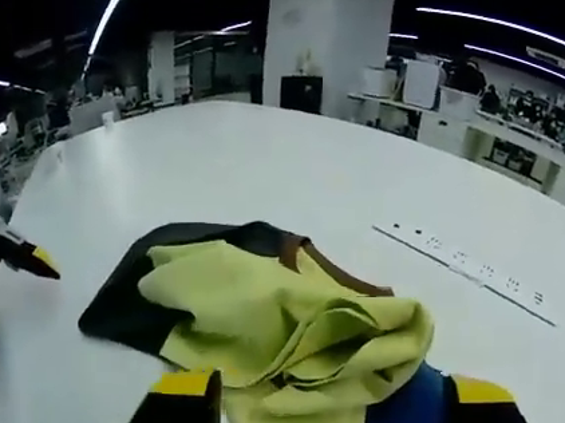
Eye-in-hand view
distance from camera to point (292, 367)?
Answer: 168 mm
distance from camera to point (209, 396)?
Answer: 77 mm
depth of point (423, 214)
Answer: 411 mm
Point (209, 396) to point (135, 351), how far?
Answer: 183 mm
